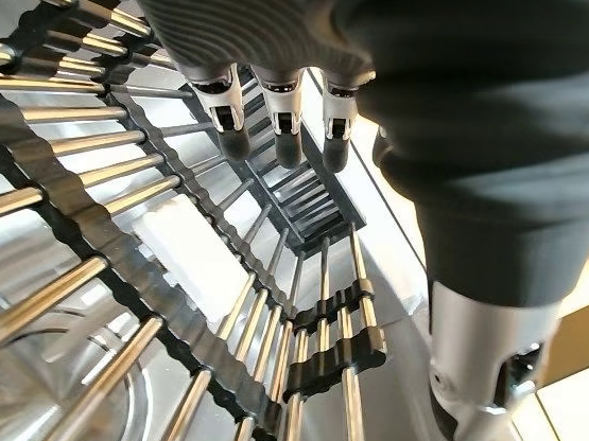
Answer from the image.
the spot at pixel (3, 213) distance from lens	4.6 in
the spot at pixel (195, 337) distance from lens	5.8 in
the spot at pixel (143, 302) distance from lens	5.4 in
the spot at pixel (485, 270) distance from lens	2.4 in
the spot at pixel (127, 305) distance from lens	5.5 in
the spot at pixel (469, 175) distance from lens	2.1 in
